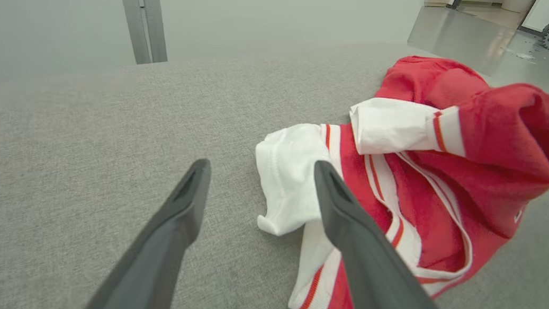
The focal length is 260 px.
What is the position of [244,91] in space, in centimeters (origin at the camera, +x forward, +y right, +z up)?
(29.9, -3.5, 7.3)

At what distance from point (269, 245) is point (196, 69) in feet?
0.90

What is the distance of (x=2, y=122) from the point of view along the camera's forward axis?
0.21m

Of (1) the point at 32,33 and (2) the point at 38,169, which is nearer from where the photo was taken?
(2) the point at 38,169

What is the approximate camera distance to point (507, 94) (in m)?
0.15

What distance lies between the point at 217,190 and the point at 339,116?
164 mm

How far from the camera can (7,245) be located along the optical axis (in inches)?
5.22

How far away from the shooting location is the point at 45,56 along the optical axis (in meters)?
0.50

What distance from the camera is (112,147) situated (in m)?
0.20

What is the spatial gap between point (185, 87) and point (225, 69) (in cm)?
7.9

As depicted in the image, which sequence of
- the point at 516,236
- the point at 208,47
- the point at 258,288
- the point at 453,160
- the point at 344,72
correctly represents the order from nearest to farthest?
the point at 258,288 → the point at 453,160 → the point at 516,236 → the point at 344,72 → the point at 208,47

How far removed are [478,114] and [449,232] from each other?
0.265ft

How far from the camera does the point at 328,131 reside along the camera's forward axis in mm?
229

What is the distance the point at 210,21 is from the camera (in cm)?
64.4

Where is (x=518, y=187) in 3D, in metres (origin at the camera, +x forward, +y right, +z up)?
(0.163, 0.148, -0.020)

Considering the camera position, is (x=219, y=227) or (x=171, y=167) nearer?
(x=219, y=227)

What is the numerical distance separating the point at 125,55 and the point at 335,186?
2.200 feet

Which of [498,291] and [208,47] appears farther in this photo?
[208,47]

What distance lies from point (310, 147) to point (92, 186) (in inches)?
6.10

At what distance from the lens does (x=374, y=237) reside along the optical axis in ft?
0.23

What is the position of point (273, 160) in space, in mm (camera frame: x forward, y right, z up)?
(175, -1, -4)

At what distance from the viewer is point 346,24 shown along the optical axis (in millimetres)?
875

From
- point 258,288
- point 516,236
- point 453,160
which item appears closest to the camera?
point 258,288
